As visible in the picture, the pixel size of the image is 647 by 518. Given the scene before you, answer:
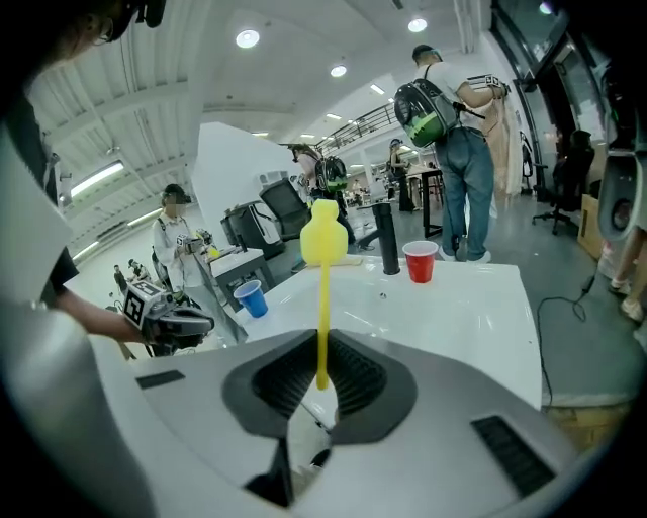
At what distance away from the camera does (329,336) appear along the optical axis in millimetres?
100

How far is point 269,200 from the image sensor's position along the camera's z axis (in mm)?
1541

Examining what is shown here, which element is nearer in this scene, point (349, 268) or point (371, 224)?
point (349, 268)

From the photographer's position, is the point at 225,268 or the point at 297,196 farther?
the point at 297,196

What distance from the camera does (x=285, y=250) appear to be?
294.3cm

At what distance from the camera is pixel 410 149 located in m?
3.926

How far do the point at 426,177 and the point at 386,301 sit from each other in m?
1.775

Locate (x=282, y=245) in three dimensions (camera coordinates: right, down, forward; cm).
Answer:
(-78.8, -19.9, 292.6)

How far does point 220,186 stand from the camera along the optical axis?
2710 mm

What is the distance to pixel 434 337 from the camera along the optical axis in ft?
0.634

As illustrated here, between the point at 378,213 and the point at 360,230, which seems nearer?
the point at 378,213

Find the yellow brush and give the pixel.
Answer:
(324, 238)

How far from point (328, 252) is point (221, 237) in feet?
10.982

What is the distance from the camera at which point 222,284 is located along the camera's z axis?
0.975 meters

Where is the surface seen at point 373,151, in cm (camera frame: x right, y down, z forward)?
(179.4, -369.3, 465.3)

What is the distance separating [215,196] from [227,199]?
273 millimetres

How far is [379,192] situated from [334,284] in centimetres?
463.5

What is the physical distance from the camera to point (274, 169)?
3845 millimetres
